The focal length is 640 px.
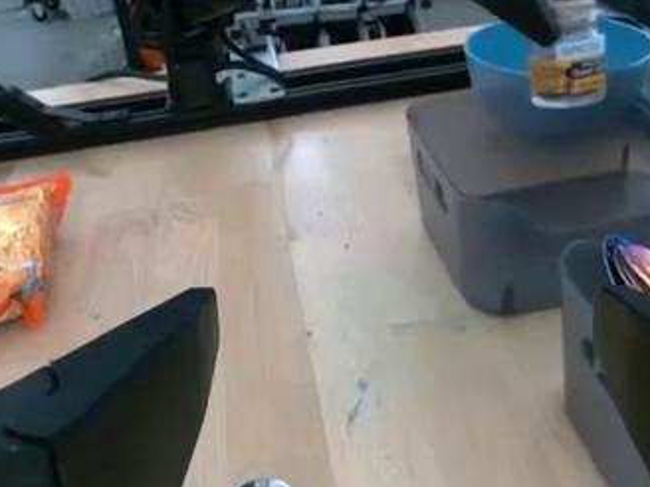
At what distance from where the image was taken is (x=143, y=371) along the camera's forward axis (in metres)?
0.079

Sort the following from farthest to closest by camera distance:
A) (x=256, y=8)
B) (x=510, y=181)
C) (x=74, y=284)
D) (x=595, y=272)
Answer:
(x=256, y=8)
(x=510, y=181)
(x=74, y=284)
(x=595, y=272)

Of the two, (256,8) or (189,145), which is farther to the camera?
(256,8)

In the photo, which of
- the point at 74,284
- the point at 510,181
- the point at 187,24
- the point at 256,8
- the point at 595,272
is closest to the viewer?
the point at 595,272

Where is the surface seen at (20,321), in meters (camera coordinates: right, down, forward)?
(-0.189, 0.048, 0.405)

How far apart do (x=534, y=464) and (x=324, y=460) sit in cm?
9.4

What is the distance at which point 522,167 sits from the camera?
474 millimetres

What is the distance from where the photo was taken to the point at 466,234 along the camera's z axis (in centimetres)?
34.5

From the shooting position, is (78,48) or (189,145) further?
(78,48)

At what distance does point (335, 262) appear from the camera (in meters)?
0.422

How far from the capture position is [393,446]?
0.302 metres

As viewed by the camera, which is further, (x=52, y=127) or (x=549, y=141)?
(x=52, y=127)

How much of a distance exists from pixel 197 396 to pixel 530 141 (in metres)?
0.426

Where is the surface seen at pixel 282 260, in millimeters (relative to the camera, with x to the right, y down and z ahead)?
(-28, 10, 431)

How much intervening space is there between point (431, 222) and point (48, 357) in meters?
0.245

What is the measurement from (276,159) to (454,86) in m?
0.210

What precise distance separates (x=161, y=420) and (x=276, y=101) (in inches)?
21.66

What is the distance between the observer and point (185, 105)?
60.5cm

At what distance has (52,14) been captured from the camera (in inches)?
152.08

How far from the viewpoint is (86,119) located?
0.596 metres

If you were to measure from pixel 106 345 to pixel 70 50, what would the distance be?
3611 millimetres

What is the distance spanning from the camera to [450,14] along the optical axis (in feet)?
10.477

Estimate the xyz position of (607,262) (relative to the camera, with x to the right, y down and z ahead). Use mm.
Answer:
(125, 8, 281)
